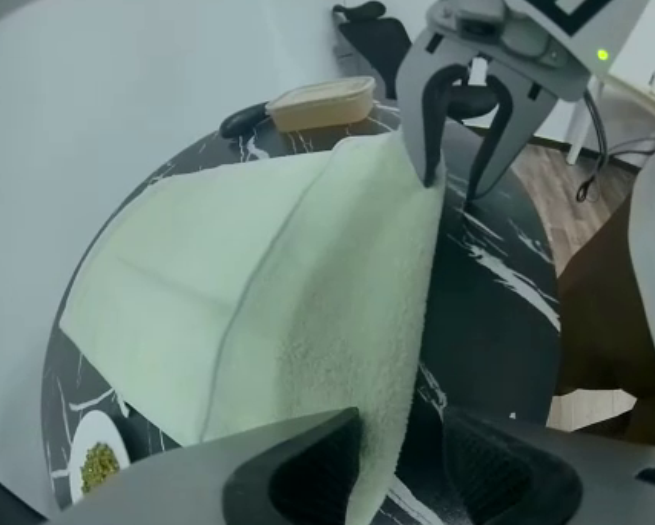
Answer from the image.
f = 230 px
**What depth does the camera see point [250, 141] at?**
39.7 cm

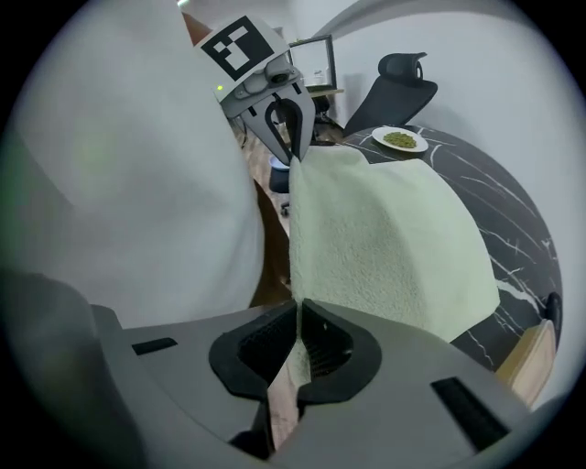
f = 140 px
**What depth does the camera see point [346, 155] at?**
19.8 cm

